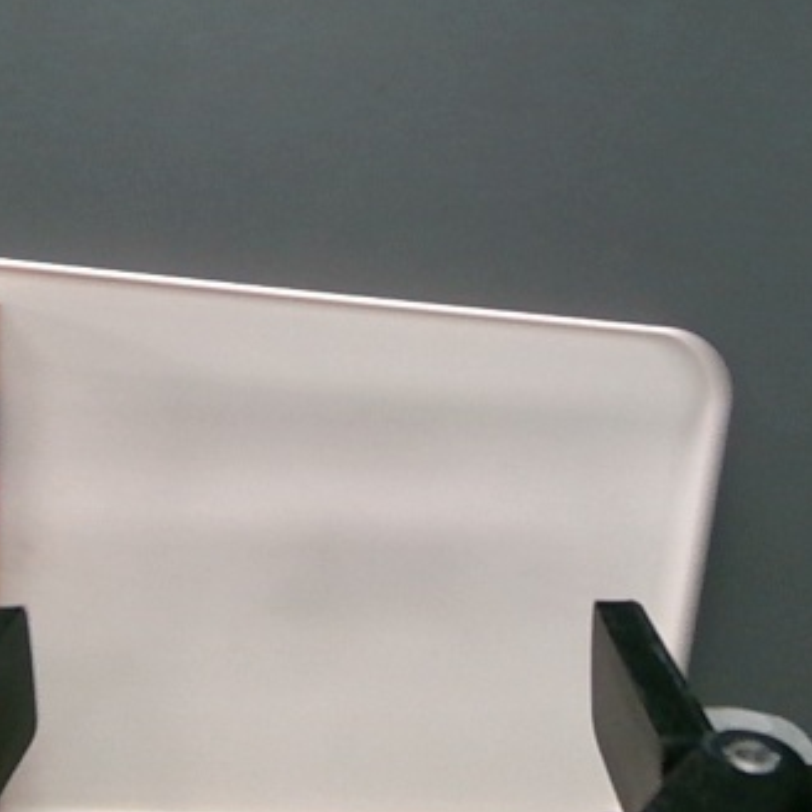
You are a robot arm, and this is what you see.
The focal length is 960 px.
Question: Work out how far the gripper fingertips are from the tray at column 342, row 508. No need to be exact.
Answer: roughly 26 cm

